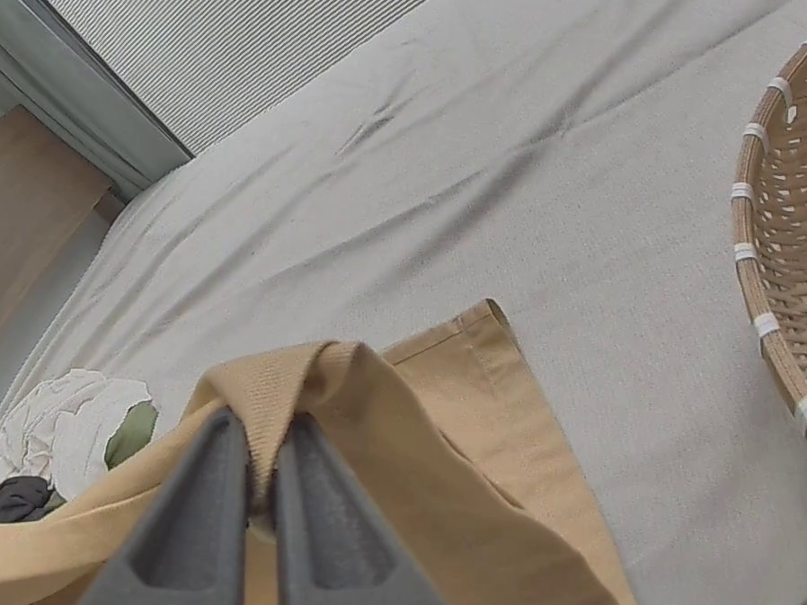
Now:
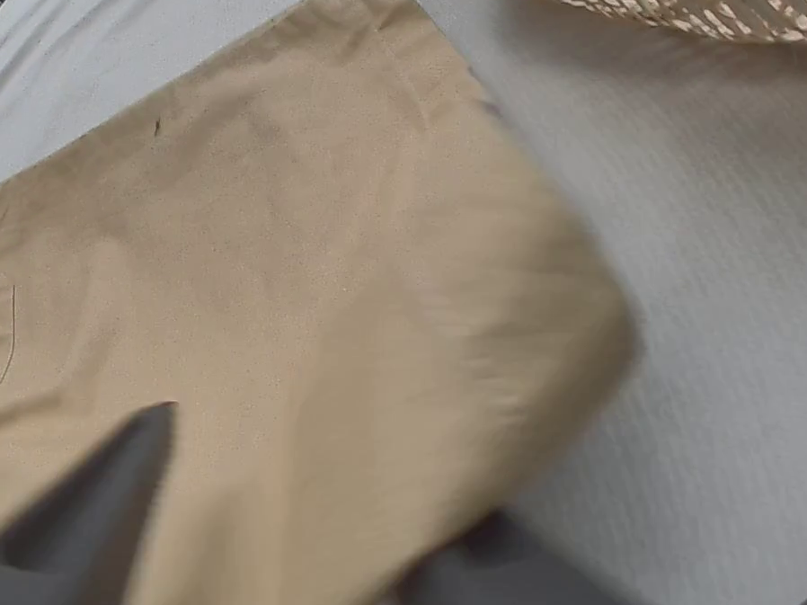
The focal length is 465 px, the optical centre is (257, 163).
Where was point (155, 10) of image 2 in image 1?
[414, 291]
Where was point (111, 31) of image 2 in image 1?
[356, 294]
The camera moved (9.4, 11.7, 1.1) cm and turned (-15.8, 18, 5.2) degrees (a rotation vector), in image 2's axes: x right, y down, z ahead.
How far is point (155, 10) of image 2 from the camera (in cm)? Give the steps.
Match in image 1: (414, 291)
Lens distortion: too large to triangulate
Depth ≈ 36.7 cm
